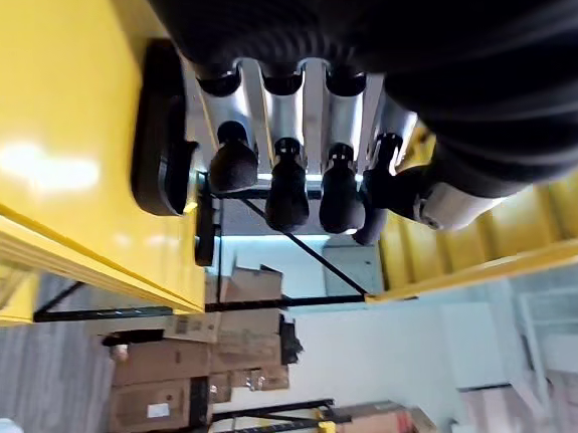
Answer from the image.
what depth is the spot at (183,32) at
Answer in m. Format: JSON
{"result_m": 0.081}
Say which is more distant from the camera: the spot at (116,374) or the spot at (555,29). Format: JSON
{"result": "spot at (116,374)"}
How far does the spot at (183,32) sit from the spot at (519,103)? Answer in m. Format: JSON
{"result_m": 0.079}
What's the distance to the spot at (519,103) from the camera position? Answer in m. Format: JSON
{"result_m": 0.065}
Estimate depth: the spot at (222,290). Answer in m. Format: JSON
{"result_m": 1.689}
